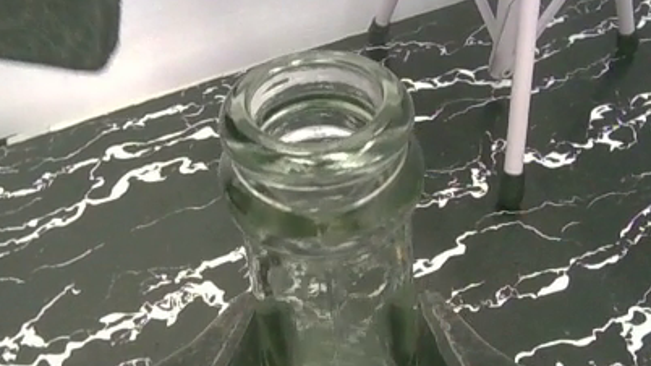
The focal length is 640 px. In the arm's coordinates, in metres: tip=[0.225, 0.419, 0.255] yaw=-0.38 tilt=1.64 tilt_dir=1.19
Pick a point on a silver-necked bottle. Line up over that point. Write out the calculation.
Silver-necked bottle: pixel (323, 161)
Going straight down, the gripper lands at: (341, 309)
Gap right in the picture ≈ 0.002 m
Gap up in the picture ≈ -0.014 m (measured in the arm's xy plane; from this camera angle, the point appears above the landing spot)
Picture right, in the arm's axes = (cos(yaw), sin(yaw)) = (cos(-0.38), sin(-0.38)) = (0.929, -0.371)
Picture up, in the arm's axes = (-sin(yaw), cos(yaw)) = (0.371, 0.929)
Move = gap right × picture right + gap up × picture up = 0.002 × (0.929, -0.371) + (-0.014) × (0.371, 0.929) = (-0.003, -0.014) m
Target = tip + move = (0.225, 0.419) + (-0.003, -0.014) = (0.222, 0.405) m
Length of the move = √((-0.003)² + (-0.014)²) = 0.014 m
Lined up already (within 0.02 m)? 0.014 < 0.02, so yes
